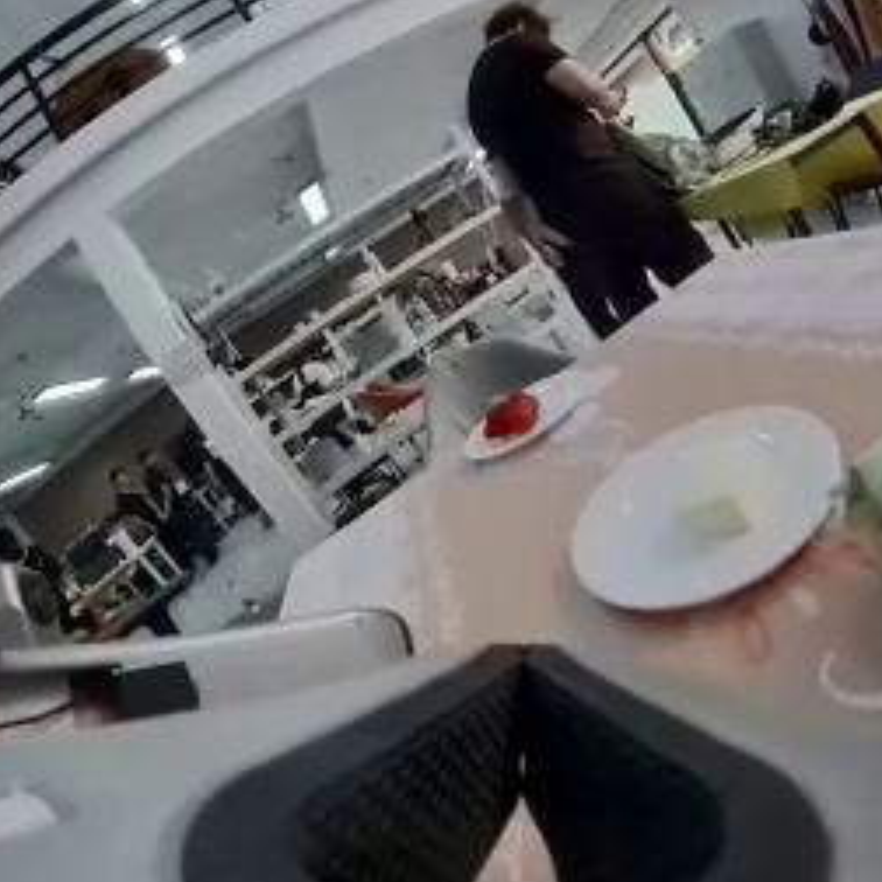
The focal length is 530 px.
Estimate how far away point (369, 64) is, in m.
2.922
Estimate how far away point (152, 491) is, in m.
4.381
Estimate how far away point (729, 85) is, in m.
4.155
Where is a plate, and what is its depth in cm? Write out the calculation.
Pixel: (635, 554)
Opposite edges: (577, 575), (837, 445)
Apparent span = sqrt((837 - 577)^2 + (575 - 445)^2) = 291 px
Physical span ≈ 14.8 cm
Distance = focal length * physical span / apparent span = 530 * 14.8 / 291 = 27.0 cm
